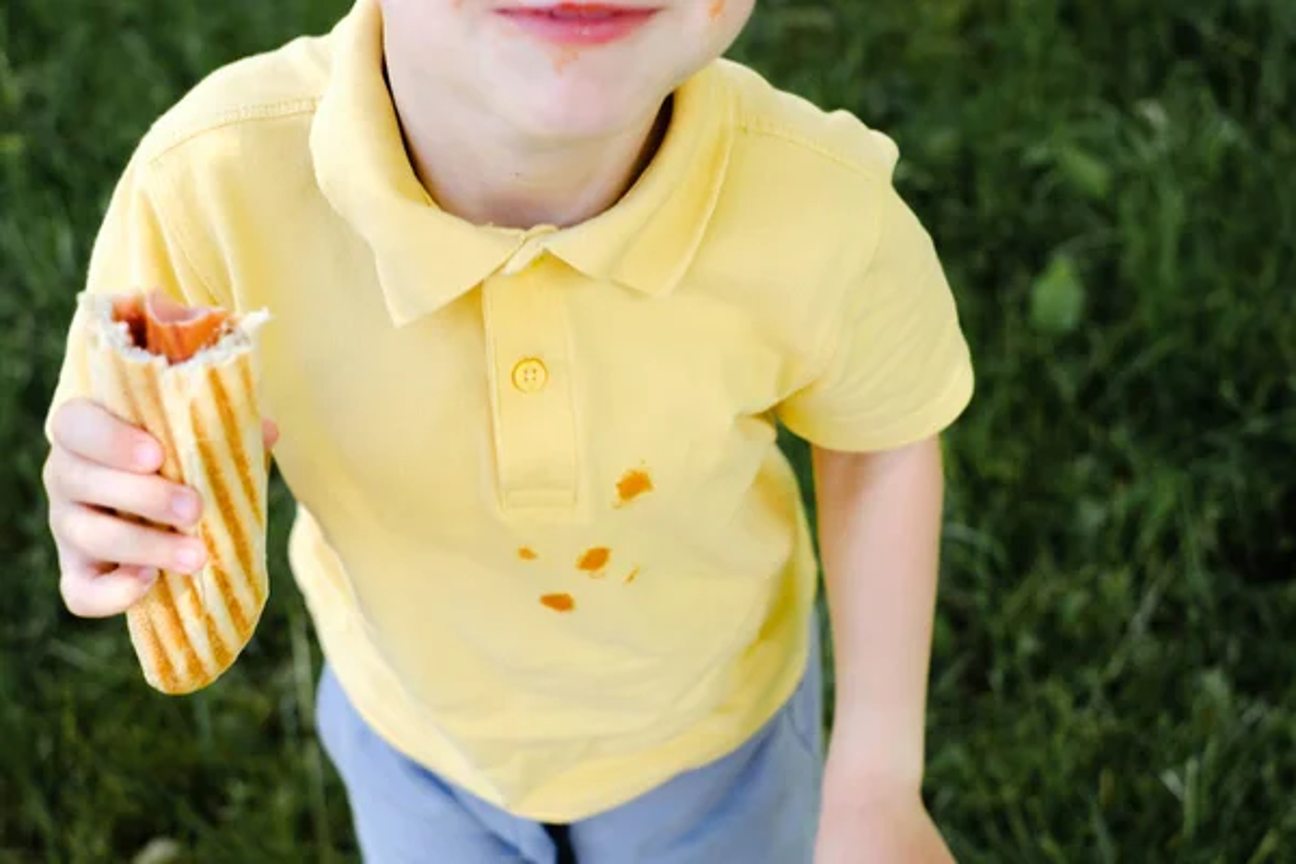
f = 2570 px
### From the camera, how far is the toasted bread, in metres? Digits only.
0.936

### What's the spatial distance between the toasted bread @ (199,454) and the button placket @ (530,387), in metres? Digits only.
0.139

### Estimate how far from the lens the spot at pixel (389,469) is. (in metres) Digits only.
1.052

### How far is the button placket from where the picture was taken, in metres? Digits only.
1.007

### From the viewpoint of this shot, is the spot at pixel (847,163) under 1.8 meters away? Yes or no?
Yes

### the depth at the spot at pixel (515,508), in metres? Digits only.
1.041

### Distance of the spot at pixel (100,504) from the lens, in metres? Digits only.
0.958

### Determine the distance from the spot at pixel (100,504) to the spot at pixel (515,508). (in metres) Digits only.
0.172

